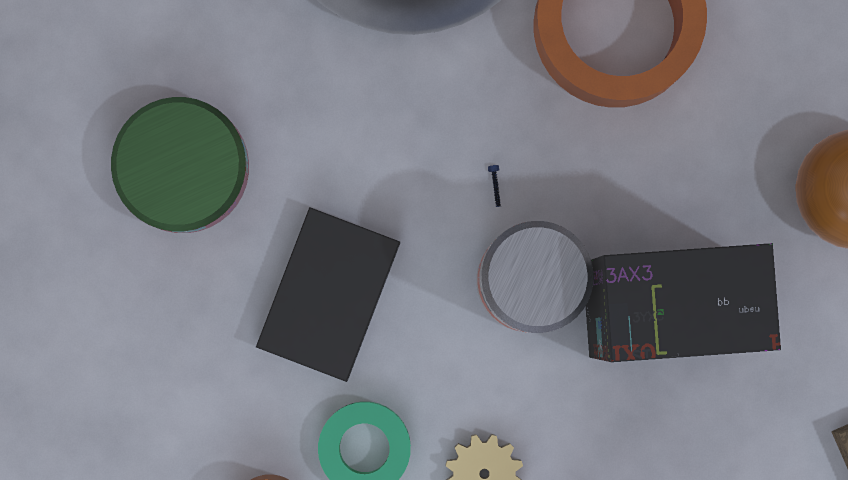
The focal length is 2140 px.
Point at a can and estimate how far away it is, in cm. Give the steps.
Position in the image: (179, 165)
Edge pixels: (111, 165), (248, 165)
Size in pixels = 248 − 111 = 137 px
Actual size ≈ 8.6 cm
Distance from the camera = focal length × actual size ÷ size in pixels = 2140 × 8.6 ÷ 137 = 134.3 cm
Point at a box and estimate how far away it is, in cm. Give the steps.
Position in the image: (328, 294)
Edge pixels: (301, 364), (354, 224)
Size in pixels = √((354 − 301)² + (364 − 224)²) = 150 px
Actual size ≈ 9.5 cm
Distance from the camera = focal length × actual size ÷ size in pixels = 2140 × 9.5 ÷ 150 = 135.5 cm
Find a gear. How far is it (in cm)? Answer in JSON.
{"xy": [484, 459], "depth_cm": 135.1}
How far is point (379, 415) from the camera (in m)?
1.350
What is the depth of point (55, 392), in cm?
136.9
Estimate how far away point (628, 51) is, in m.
1.378
